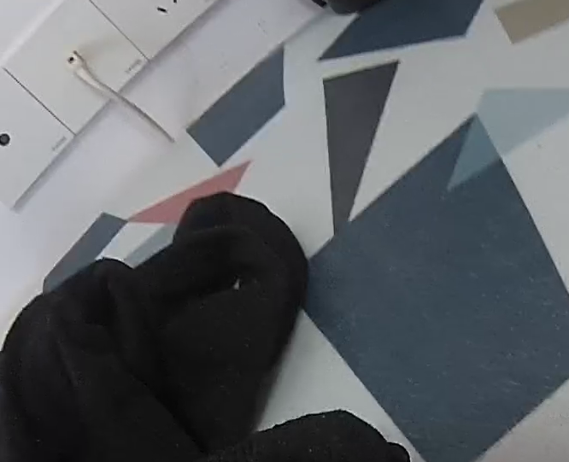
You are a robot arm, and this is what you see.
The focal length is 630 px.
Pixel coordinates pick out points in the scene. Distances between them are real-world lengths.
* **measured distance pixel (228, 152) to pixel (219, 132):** 4 centimeters
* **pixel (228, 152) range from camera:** 44 centimeters
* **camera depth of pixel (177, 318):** 28 centimeters
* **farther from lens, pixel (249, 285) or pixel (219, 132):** Pixel (219, 132)
